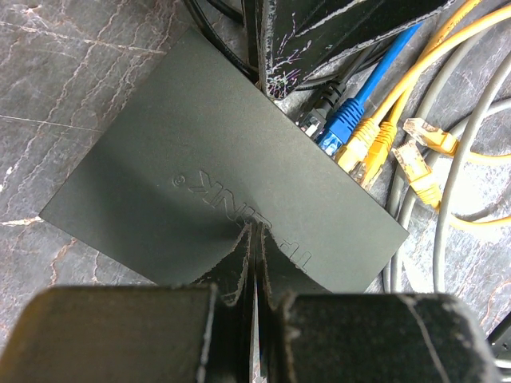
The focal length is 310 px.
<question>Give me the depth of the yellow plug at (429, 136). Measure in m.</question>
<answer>~0.180 m.</answer>
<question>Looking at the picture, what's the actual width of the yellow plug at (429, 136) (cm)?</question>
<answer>~1.2 cm.</answer>
